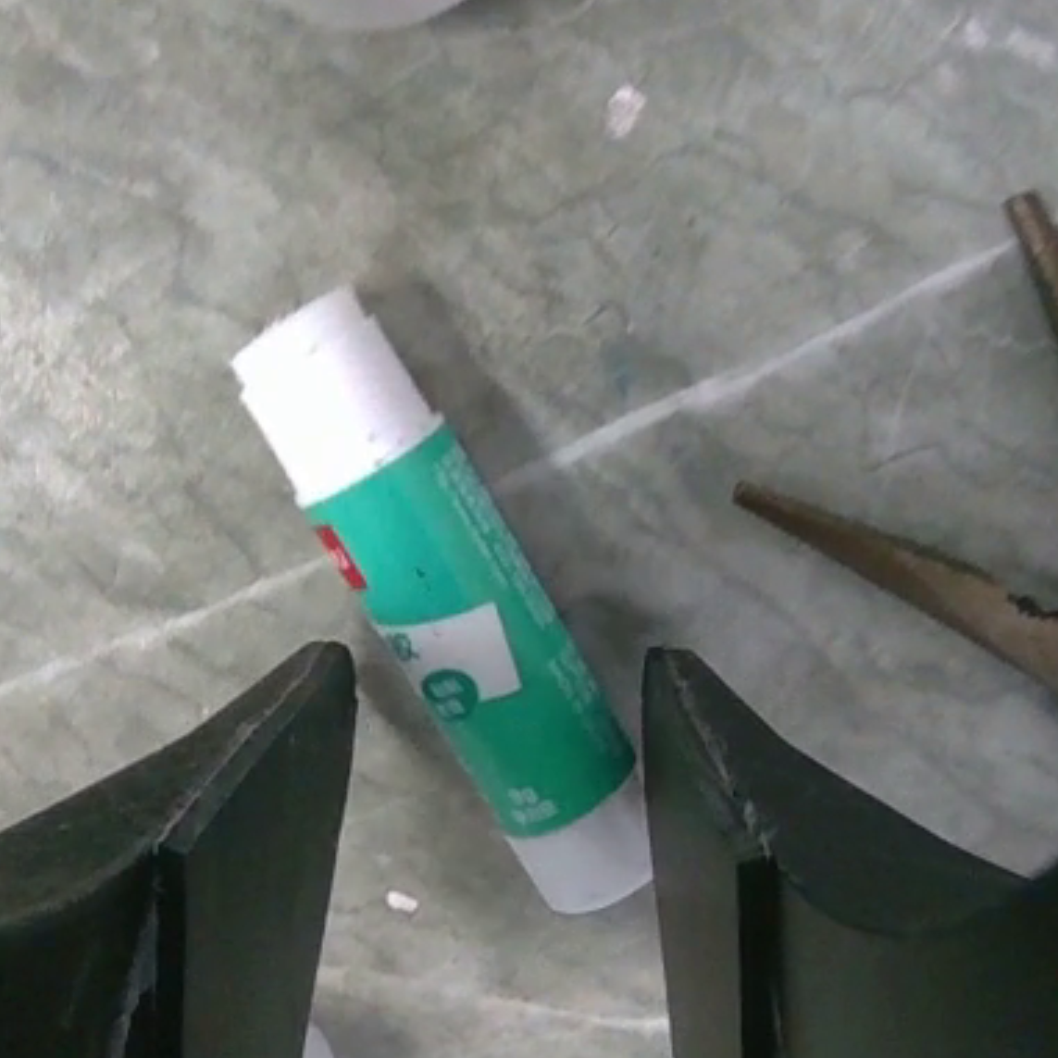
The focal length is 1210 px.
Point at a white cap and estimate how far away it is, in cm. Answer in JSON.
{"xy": [337, 406], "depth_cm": 13.1}
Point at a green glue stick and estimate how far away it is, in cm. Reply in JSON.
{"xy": [387, 484], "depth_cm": 13.2}
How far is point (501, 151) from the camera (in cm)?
13.9
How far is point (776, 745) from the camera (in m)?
0.10
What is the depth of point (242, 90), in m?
0.14
